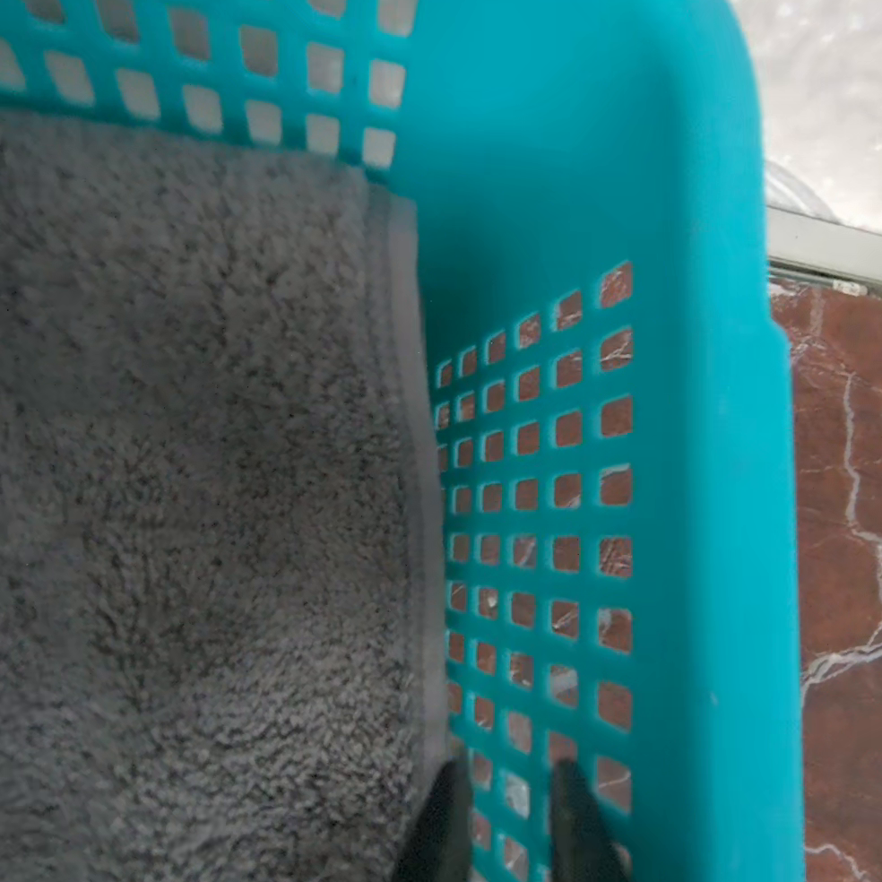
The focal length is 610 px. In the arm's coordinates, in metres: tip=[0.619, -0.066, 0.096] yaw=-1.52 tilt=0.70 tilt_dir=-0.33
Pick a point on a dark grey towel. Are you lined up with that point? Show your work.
Dark grey towel: at (24, 474)
Where the gripper would land if lowered vertically: (442, 727)
Error right in the image ≈ -0.084 m
Error up in the image ≈ 0.050 m
Image right, in the arm's axes = (cos(yaw), sin(yaw)) = (cos(-1.52), sin(-1.52)) = (0.051, -0.999)
Image up, in the arm's axes = (-sin(yaw), cos(yaw)) = (0.999, 0.051)
Move = error right * image right + error up * image up = -0.084 * (0.051, -0.999) + 0.050 * (0.999, 0.051) = (0.046, 0.086) m
Goal = tip + move = (0.619, -0.066) + (0.046, 0.086) = (0.665, 0.020) m
Length of the move = sqrt(0.046^2 + 0.086^2) = 0.098 m
Lined up (within 0.02 m)? 0.098 >= 0.02, so no
